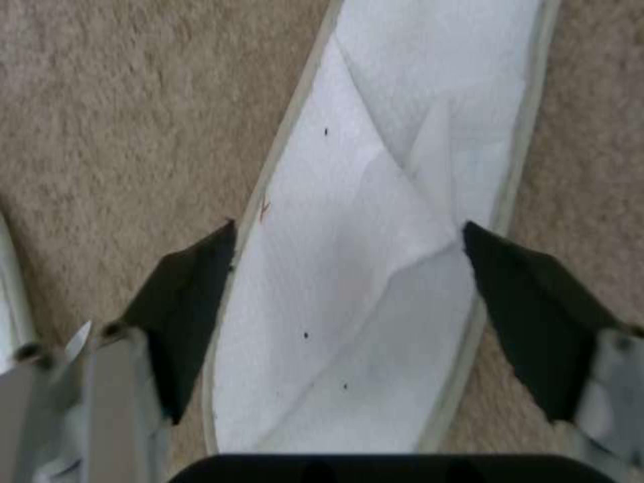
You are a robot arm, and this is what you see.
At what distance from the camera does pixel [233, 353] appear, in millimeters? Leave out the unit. 155
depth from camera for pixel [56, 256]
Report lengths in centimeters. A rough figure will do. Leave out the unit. 17
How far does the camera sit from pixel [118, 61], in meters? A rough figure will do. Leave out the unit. 0.16
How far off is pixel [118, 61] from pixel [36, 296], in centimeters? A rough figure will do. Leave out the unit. 11
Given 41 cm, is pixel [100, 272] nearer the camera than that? yep
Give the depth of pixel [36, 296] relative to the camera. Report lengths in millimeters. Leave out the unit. 176
